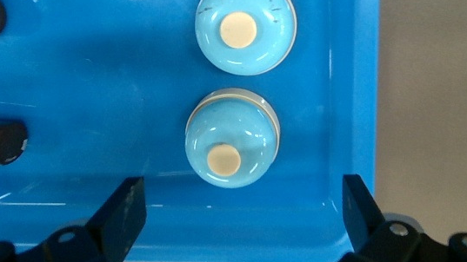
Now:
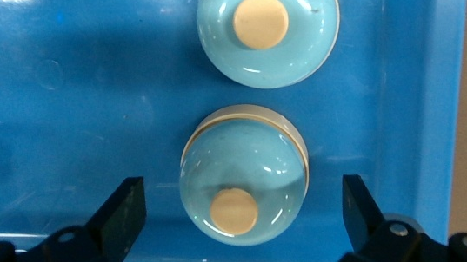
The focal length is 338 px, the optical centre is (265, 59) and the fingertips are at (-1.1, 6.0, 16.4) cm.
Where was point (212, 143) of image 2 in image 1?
[208, 115]
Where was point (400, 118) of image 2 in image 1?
[341, 94]
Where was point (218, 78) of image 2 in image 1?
[212, 68]
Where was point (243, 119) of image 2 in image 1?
[230, 98]
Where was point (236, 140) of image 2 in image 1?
[226, 112]
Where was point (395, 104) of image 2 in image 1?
[338, 84]
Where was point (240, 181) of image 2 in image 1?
[228, 139]
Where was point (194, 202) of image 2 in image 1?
[196, 156]
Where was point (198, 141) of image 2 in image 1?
[198, 115]
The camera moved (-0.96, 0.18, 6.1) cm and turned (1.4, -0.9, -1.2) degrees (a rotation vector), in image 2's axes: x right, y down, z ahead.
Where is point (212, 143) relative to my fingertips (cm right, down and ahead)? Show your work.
In image 1: (208, 115)
Lens distortion: small
Without the rotation = (208, 115) rotated by (-1.4, 0.9, 1.2) degrees = (212, 122)
Disparity in y = 122 - 143 = -21 px
Pixels from centre = 122 - 59 = 63 px
Depth = (focal length * move down - pixels from centre * move ahead) / disparity = (338 * 0.18 - 63 * 6.1) / (-21) = (60.84 - 384.3) / (-21) = -323.46 / (-21) = 15.4 cm
Right of the camera = (x - centre x) * depth / focal length = (212 - 265) * 15.4 / 338 = -2.4 cm
Down from the camera = (y - centre y) * depth / focal length = (143 - 59) * 15.4 / 338 = 3.8 cm
From the fingertips = (right, down, depth) - fingertips = (-2.4, 3.8, 15.4) - (-1.1, 6.0, 16.4) = (-1.3, -2.2, -1.0) cm
Is that point where the fingertips would close? no
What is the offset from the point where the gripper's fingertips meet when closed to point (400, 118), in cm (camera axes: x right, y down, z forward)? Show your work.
In image 1: (341, 94)
Lens distortion: small
Without the rotation = (341, 94) rotated by (-1.4, 0.9, 1.2) degrees = (346, 104)
Disparity in x = 346 - 400 = -54 px
Pixels from centre = 346 - 265 = 81 px
Depth = (focal length * move right - pixels from centre * move ahead) / disparity = (338 * (-0.96) - 81 * 6.1) / (-54) = (-324.48 - 494.1) / (-54) = -818.58 / (-54) = 15.2 cm
Right of the camera = (x - centre x) * depth / focal length = (400 - 265) * 15.2 / 338 = 6.1 cm
Down from the camera = (y - centre y) * depth / focal length = (118 - 59) * 15.2 / 338 = 2.7 cm
From the fingertips = (right, down, depth) - fingertips = (6.1, 2.7, 15.2) - (-1.1, 6.0, 16.4) = (7.2, -3.3, -1.2) cm
Is that point where the fingertips would close? no
